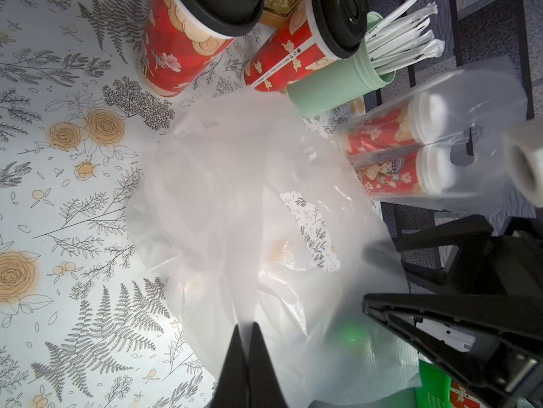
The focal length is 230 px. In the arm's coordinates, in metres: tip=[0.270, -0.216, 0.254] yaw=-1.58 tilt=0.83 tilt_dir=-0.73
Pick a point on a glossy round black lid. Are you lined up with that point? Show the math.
Glossy round black lid: at (340, 16)
Spot straight below the gripper: (132, 266)
Gap right in the image ≈ 0.158 m
Gap up in the image ≈ 0.256 m
Image right, in the arm's axes = (cos(yaw), sin(yaw)) = (cos(-1.58), sin(-1.58)) = (-0.009, -1.000)
Image up, in the arm's axes = (-sin(yaw), cos(yaw)) = (1.000, -0.009)
Move = gap right * image right + gap up * image up = 0.158 * (-0.009, -1.000) + 0.256 * (1.000, -0.009) = (0.255, -0.160) m
Target = tip + move = (0.270, -0.216) + (0.255, -0.160) = (0.525, -0.376) m
Distance to move = sqrt(0.255^2 + (-0.160)^2) = 0.301 m
Lined up (within 0.02 m)? 0.301 >= 0.02, so no
